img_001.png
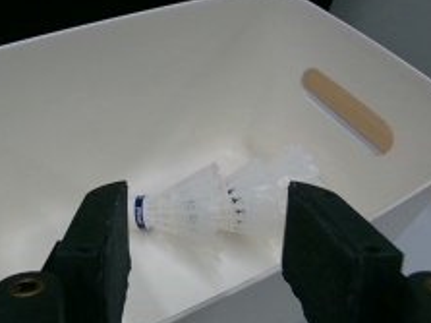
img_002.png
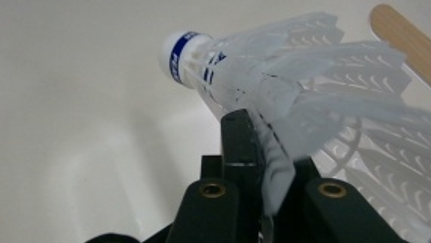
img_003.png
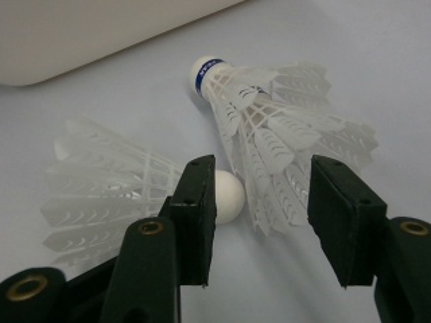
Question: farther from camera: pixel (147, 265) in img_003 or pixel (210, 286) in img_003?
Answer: pixel (210, 286) in img_003

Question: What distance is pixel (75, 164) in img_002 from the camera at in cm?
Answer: ~24.8 cm

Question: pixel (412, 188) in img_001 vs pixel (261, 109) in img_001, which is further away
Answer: pixel (261, 109) in img_001

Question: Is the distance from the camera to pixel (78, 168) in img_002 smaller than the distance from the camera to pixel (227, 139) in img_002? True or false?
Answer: false

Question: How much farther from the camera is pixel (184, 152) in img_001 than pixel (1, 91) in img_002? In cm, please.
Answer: 18.1 cm

